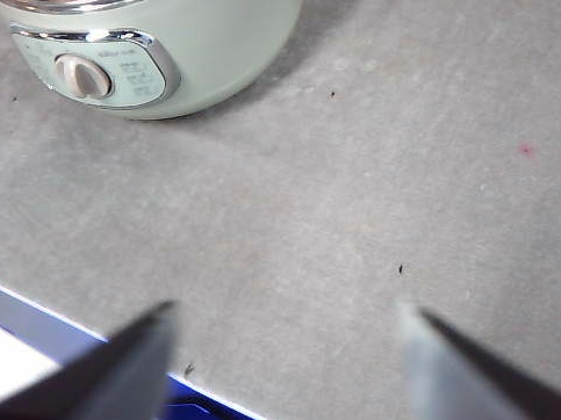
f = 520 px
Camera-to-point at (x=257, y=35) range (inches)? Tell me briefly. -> The depth of the point at (x=257, y=35) is 15.7 in.
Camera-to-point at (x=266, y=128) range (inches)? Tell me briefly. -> The depth of the point at (x=266, y=128) is 17.1 in.
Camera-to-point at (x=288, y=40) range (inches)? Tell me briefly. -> The depth of the point at (x=288, y=40) is 18.5 in.
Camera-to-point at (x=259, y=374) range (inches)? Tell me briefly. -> The depth of the point at (x=259, y=374) is 13.7 in.
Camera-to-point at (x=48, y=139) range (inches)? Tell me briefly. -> The depth of the point at (x=48, y=139) is 18.4 in.
